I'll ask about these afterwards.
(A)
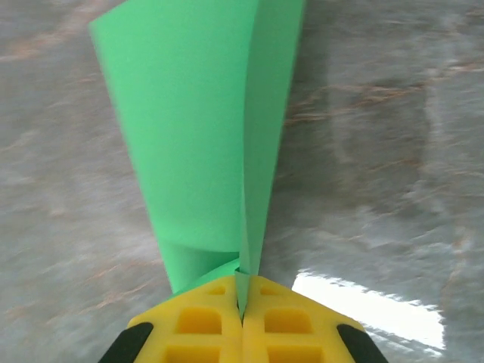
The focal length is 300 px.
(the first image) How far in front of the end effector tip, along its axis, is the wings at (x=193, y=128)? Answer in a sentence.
For the fingertips to be even with the wings at (x=193, y=128), the arm must advance 6.3 cm.

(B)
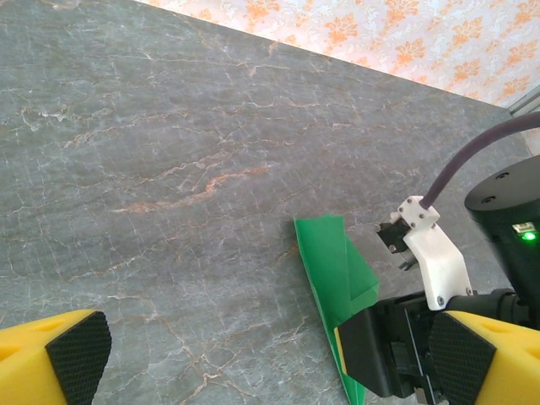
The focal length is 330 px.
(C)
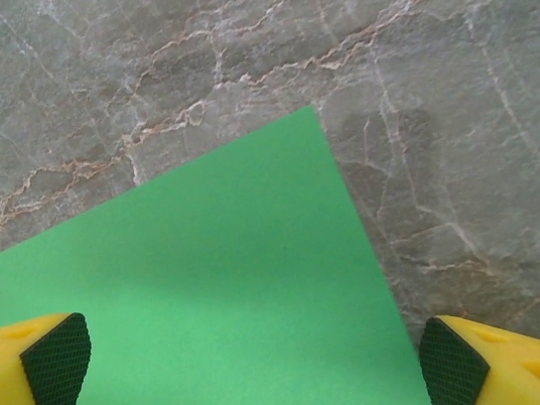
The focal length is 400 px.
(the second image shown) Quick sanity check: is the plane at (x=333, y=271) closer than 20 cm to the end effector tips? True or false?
False.

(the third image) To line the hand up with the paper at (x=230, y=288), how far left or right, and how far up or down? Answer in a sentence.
Depth aside, aligning with the paper at (x=230, y=288) needs a move of 0.7 cm to the left and 0.0 cm up.

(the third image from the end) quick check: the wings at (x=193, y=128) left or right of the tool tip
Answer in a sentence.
For alignment with the wings at (x=193, y=128), the direction of travel is left.

